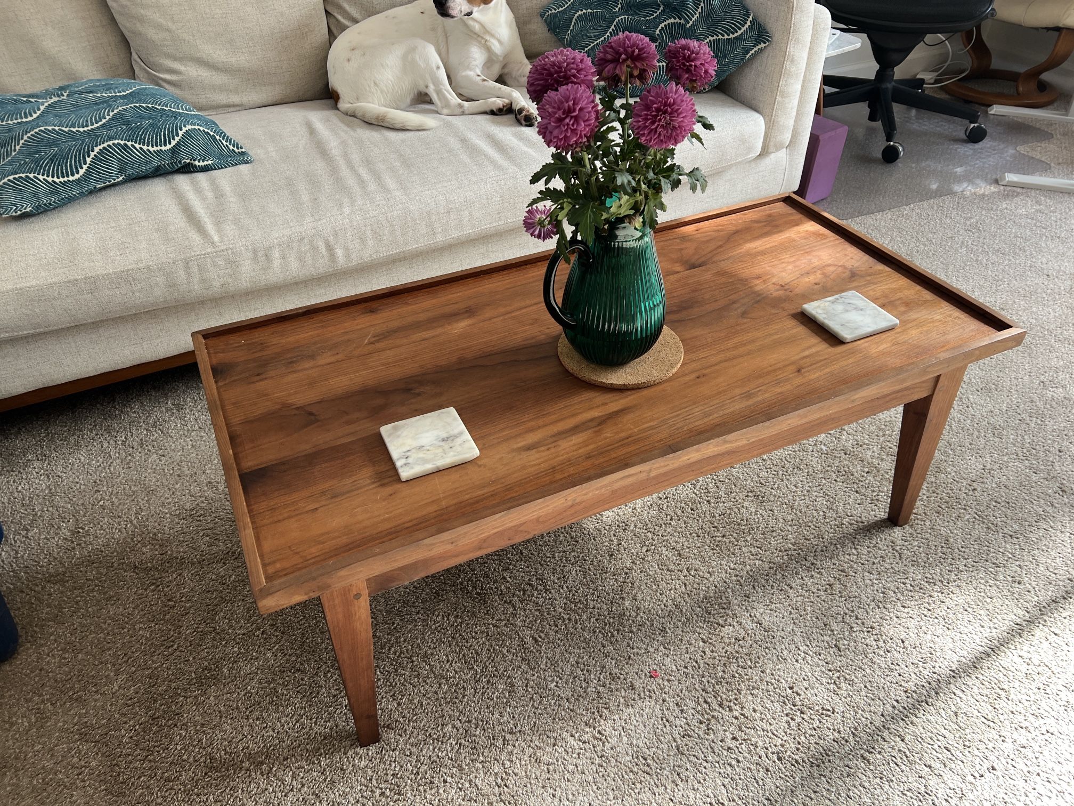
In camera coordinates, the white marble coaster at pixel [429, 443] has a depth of 1.54 meters.
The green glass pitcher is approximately 0.16 meters in width.
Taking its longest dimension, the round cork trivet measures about 0.16 meters.
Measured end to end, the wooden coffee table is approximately 1.11 meters.
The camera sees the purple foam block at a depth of 2.81 meters.
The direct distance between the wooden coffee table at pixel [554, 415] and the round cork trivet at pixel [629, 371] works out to 0.14 meters.
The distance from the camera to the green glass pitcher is 1.57 meters.
